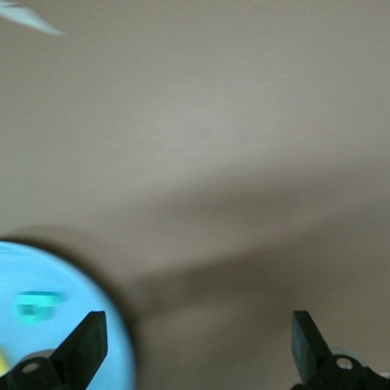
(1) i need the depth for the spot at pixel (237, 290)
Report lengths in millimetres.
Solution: 245 mm.
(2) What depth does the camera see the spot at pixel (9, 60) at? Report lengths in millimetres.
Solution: 242 mm.
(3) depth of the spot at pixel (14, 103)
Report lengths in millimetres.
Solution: 245 mm.
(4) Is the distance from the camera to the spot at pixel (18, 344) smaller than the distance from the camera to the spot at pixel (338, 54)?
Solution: No.
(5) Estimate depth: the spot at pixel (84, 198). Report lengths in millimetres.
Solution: 248 mm.
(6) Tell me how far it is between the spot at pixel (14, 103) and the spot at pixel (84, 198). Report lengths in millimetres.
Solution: 87 mm.
